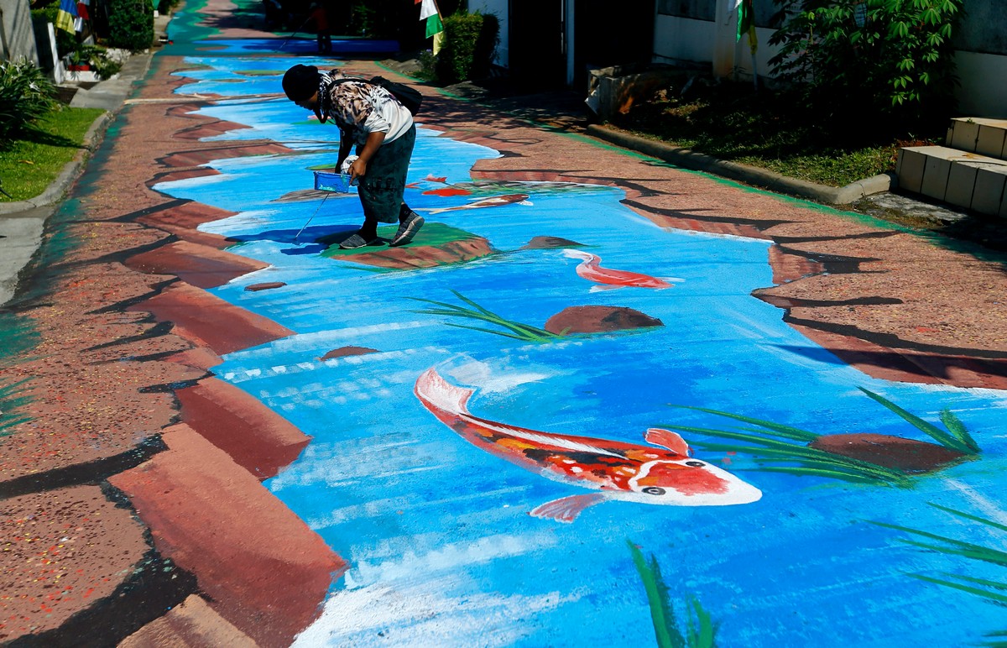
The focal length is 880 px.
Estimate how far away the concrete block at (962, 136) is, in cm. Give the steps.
Edges: (963, 117), (963, 150)
Real size ≈ 30.8 cm
Apparent size = 150 - 117 = 33 px
Distance = focal length * real size / apparent size = 880 * 30.8 / 33 = 821.3 cm
